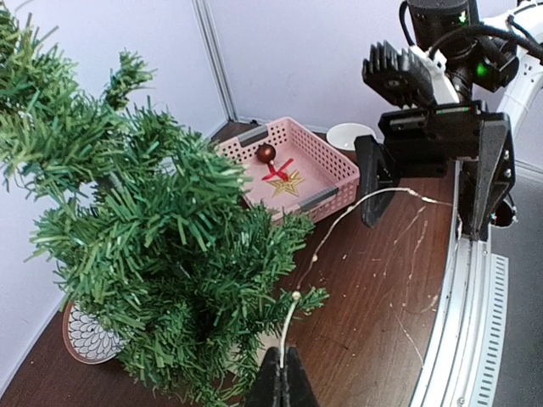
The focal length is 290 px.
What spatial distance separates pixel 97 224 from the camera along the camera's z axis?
0.140 metres

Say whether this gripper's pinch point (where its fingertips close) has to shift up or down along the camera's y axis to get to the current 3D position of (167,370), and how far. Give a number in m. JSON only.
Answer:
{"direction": "down", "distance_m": 0.049}

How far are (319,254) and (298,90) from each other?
1.672 feet

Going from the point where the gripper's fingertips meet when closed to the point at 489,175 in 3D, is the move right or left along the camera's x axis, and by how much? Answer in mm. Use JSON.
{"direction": "right", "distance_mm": 134}

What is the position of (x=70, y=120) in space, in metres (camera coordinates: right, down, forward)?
(-0.096, -0.042, 0.103)

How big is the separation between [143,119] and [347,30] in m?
0.631

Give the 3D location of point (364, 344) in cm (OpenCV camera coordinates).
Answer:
(12.9, 19.9, 38.4)

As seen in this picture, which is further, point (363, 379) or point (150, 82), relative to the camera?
point (150, 82)

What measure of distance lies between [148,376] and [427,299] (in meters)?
0.422

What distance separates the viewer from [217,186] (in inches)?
5.45

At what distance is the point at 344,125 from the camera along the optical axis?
2.210ft

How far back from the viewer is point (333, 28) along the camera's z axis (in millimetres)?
596

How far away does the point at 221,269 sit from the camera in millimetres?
200

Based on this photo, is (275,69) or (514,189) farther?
(275,69)

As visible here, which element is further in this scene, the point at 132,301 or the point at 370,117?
the point at 370,117

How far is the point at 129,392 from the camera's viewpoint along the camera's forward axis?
373mm

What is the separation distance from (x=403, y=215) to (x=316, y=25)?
507 millimetres

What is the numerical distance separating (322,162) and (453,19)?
0.473m

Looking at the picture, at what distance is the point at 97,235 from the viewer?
0.461ft

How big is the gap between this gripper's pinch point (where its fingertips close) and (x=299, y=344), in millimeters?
346

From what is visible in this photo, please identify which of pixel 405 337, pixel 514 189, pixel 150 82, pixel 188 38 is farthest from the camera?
pixel 188 38

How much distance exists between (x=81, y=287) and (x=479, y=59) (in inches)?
14.63

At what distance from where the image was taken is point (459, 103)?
0.178 meters

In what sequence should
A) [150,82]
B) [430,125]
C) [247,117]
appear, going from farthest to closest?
[247,117]
[150,82]
[430,125]

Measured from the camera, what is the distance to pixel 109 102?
0.126 metres

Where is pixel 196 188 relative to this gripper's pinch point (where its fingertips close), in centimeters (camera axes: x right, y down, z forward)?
(-4.2, -6.5, 4.6)

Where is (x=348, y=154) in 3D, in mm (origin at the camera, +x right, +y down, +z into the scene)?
(155, -128, 613)
